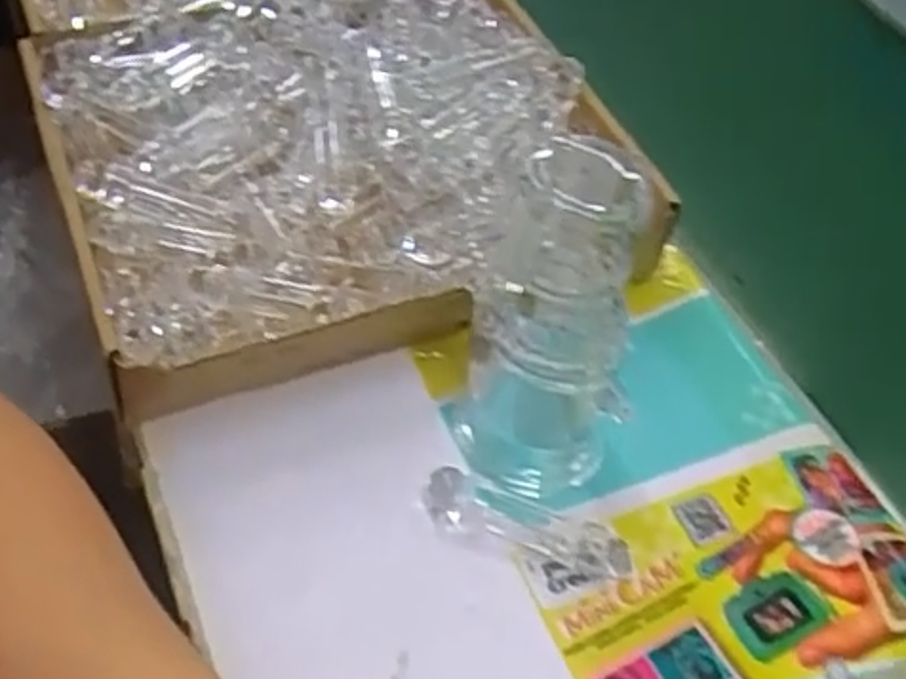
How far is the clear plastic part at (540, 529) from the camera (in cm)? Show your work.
Edges: (424, 489), (631, 568)
Actual span ≈ 10.3 cm
Span in pixels = √((631 - 424)² + (568 - 489)²) = 222 px
Focal length ≈ 1060 px
Distance = focal length · actual span / span in pixels = 1060 · 10.3 / 222 = 49.2 cm
